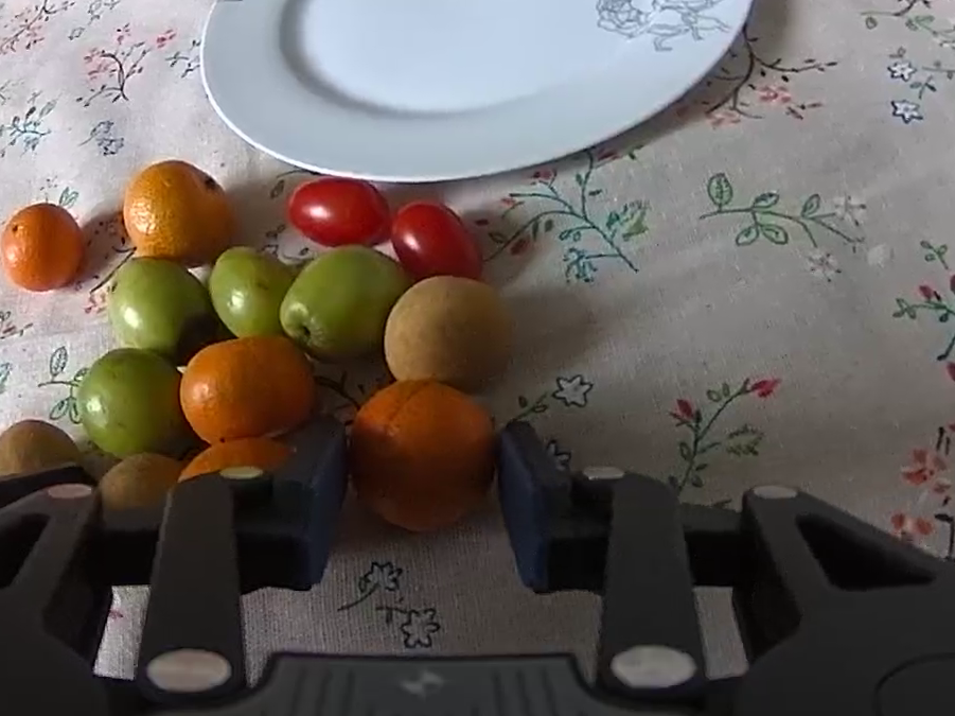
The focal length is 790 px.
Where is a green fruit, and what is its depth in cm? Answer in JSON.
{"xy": [345, 293], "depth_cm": 18.7}
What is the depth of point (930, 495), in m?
0.137
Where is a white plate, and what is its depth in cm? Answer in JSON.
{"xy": [485, 6], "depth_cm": 27.1}
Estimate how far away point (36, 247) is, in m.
0.238
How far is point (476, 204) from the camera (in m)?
0.218
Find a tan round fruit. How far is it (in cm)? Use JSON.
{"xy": [451, 327], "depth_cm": 17.5}
